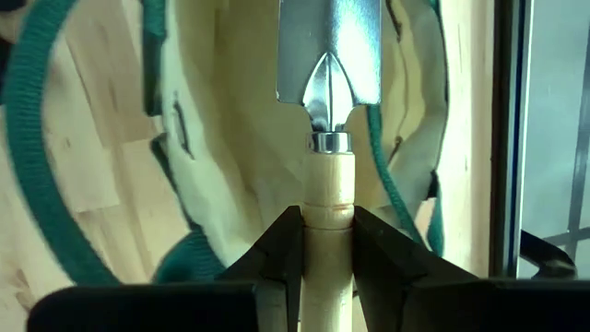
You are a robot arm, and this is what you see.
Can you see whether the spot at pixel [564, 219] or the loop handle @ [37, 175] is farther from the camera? Of the spot at pixel [564, 219] and the loop handle @ [37, 175], the one farther from the camera is the spot at pixel [564, 219].
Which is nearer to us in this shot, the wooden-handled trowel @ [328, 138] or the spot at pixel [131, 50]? Checking the wooden-handled trowel @ [328, 138] against the spot at pixel [131, 50], the one with less depth is the wooden-handled trowel @ [328, 138].
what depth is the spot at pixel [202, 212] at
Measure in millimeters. From where the picture was taken, the spot at pixel [202, 212] is about 262 mm away.
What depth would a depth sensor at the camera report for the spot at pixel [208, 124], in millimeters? The distance between the camera and the spot at pixel [208, 124] comes out to 247 mm.
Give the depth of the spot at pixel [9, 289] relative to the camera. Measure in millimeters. Along the camera's viewing axis, the spot at pixel [9, 289] is 244 mm out.
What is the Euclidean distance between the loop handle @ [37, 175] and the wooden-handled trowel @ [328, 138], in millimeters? The wooden-handled trowel @ [328, 138] lies at a distance from the loop handle @ [37, 175] of about 253 mm.
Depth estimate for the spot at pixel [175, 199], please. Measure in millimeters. The spot at pixel [175, 199] lies at roughly 256 mm from the camera.
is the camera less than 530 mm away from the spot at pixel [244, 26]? yes
